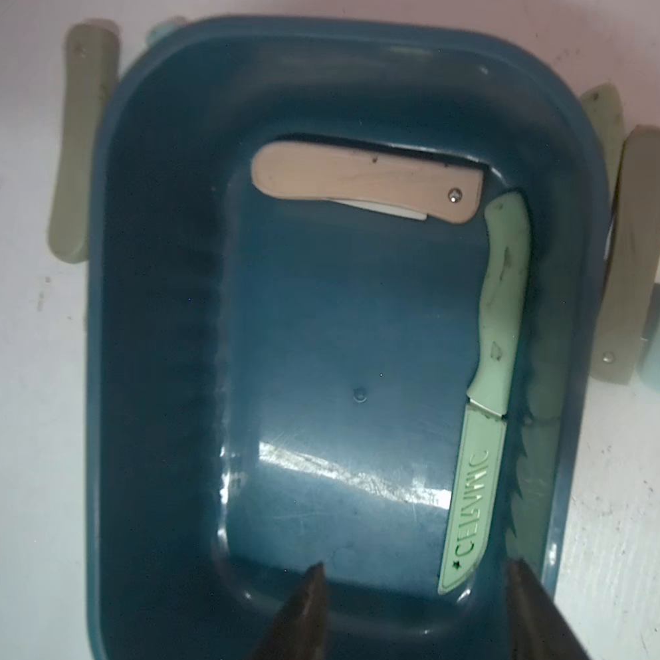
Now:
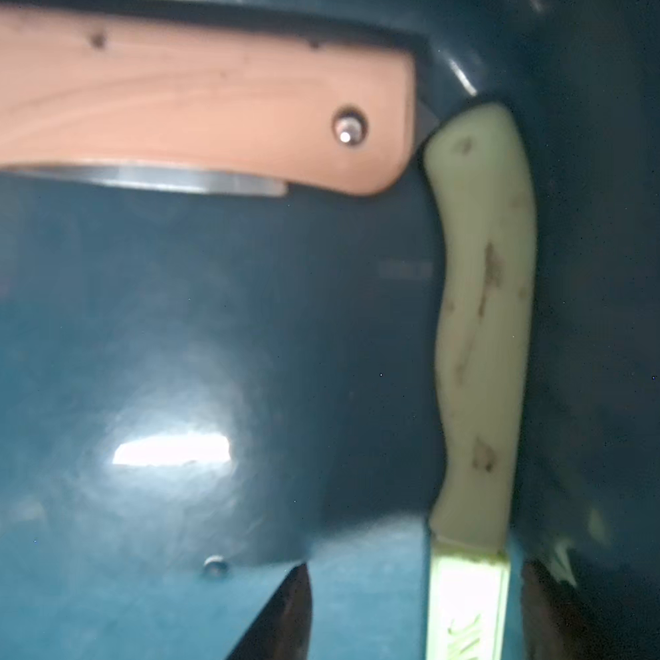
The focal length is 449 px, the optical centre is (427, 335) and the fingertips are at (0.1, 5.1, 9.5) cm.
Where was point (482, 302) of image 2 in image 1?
[502, 273]
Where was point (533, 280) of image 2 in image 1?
[527, 267]
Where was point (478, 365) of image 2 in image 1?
[497, 303]
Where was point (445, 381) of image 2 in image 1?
[482, 311]
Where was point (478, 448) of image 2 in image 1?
[494, 347]
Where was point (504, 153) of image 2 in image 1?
[517, 211]
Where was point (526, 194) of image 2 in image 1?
[526, 229]
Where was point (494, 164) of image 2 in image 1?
[512, 215]
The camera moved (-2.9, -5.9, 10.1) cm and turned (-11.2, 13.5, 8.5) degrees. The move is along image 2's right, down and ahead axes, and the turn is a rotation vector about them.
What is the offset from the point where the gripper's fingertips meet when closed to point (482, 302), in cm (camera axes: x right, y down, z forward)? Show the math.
In image 1: (502, 273)
Lens distortion: small
With the camera's turn undone = (502, 273) rotated by (11.2, -13.5, -8.5) degrees = (379, 178)
Parallax in y = 178 - 302 = -124 px
Pixels from centre = 178 - 335 = -157 px
Depth = (focal length * move down - pixels from centre * move ahead) / parallax = (449 * (-5.9) - (-157) * 10.1) / (-124) = (-2649.1 - (-1585.7)) / (-124) = -1063.4 / (-124) = 8.6 cm
Right of the camera = (x - centre x) * depth / focal length = (482 - 427) * 8.6 / 449 = 1.1 cm
Down from the camera = (y - centre y) * depth / focal length = (302 - 335) * 8.6 / 449 = -0.6 cm
From the fingertips = (right, down, depth) - fingertips = (1.1, -0.6, 8.6) - (0.1, 5.1, 9.5) = (1.0, -5.7, -0.9) cm
Between the fingers? no
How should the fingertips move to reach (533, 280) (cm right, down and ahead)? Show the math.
In image 1: (527, 267)
Lens distortion: small
With the camera's turn undone = (527, 267) rotated by (11.2, -13.5, -8.5) degrees = (404, 169)
Parallax in x = 404 - 533 = -129 px
Pixels from centre = 404 - 427 = -23 px
Depth = (focal length * move right - pixels from centre * move ahead) / parallax = (449 * (-2.9) - (-23) * 10.1) / (-129) = (-1302.1 - (-232.3)) / (-129) = -1069.8 / (-129) = 8.3 cm
Right of the camera = (x - centre x) * depth / focal length = (533 - 427) * 8.3 / 449 = 2.0 cm
Down from the camera = (y - centre y) * depth / focal length = (280 - 335) * 8.3 / 449 = -1.0 cm
From the fingertips = (right, down, depth) - fingertips = (2.0, -1.0, 8.3) - (0.1, 5.1, 9.5) = (1.9, -6.1, -1.2) cm
Between the fingers? no
